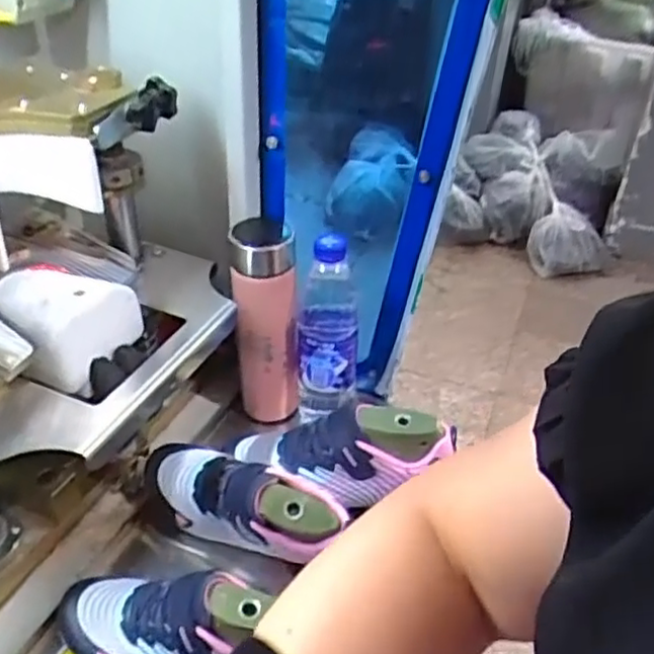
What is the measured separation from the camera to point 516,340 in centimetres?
224.7

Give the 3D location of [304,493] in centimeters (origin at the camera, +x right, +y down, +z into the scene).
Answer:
(-2.0, 14.5, 60.8)

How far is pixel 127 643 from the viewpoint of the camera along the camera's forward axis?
0.540 metres

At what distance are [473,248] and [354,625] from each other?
2468 millimetres

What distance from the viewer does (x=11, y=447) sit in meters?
0.497

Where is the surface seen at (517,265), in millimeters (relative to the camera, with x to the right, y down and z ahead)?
(703, -226, 2569)

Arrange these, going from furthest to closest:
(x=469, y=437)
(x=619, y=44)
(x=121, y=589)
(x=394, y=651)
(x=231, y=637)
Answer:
(x=619, y=44) → (x=469, y=437) → (x=121, y=589) → (x=231, y=637) → (x=394, y=651)

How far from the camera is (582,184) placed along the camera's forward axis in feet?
8.130

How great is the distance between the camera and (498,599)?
0.333 meters

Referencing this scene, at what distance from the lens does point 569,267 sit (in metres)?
2.587

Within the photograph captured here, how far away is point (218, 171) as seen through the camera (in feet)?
2.501

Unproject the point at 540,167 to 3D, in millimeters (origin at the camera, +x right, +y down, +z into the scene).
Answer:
(778, -582, 2543)

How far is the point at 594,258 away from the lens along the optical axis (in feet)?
8.501

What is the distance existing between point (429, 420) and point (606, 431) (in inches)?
15.93

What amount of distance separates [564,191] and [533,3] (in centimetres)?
64.6

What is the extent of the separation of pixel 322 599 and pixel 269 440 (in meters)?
0.388

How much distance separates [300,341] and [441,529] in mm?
396

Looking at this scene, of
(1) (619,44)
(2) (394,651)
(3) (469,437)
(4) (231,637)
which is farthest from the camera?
(1) (619,44)

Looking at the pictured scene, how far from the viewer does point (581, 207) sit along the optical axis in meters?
2.513

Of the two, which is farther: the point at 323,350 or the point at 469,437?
the point at 469,437

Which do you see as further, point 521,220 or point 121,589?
point 521,220

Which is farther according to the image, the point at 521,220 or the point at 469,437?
the point at 521,220

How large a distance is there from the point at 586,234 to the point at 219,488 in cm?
224.2
